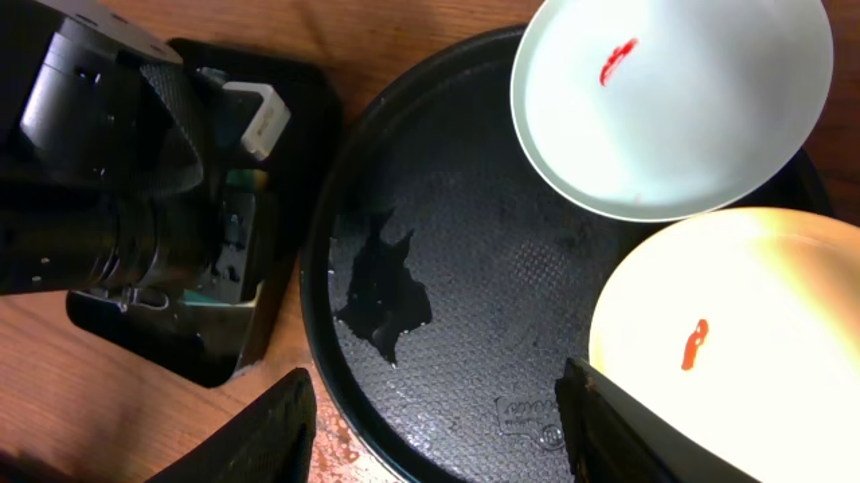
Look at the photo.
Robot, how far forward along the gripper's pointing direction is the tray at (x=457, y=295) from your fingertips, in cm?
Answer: Estimated 21.2 cm.
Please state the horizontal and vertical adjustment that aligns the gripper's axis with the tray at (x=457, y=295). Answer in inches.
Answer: The gripper should go 0.9 in right and 4.1 in down.
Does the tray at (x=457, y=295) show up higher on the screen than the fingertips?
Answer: Yes.
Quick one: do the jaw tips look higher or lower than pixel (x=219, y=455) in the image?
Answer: In the image, the jaw tips appear higher than pixel (x=219, y=455).
